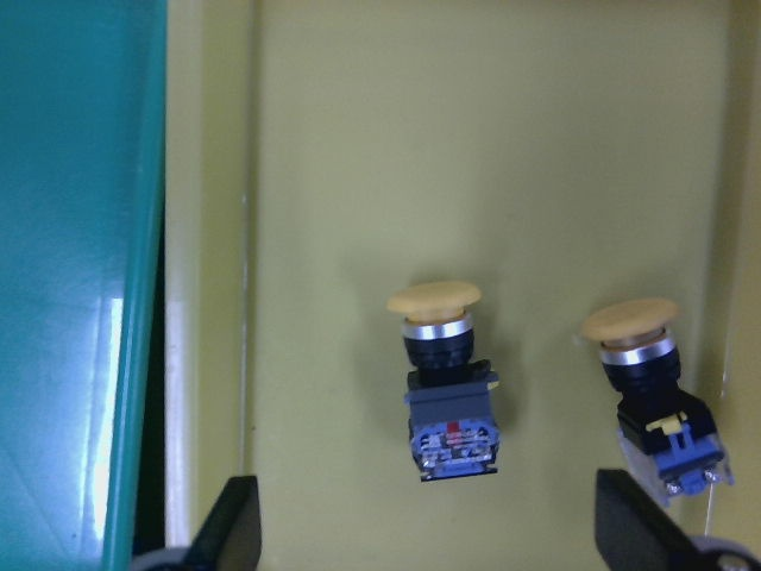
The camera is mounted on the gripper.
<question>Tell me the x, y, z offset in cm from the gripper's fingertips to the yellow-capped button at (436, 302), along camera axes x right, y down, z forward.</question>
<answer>(1.0, -5.1, 5.8)</answer>
